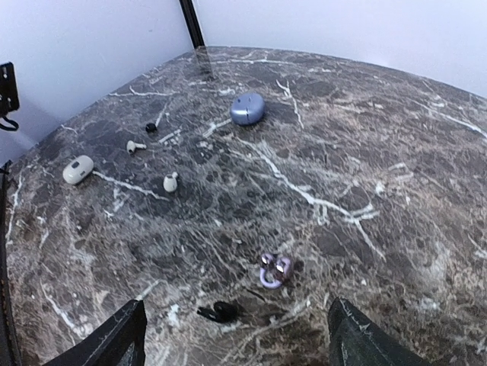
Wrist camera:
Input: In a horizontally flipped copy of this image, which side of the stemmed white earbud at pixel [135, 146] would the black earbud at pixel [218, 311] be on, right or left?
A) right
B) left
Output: B
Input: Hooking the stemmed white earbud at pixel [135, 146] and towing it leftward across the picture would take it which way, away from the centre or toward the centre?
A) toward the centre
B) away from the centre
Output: B
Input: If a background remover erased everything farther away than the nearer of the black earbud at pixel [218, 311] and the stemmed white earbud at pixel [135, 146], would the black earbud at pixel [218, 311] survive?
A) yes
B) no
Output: A
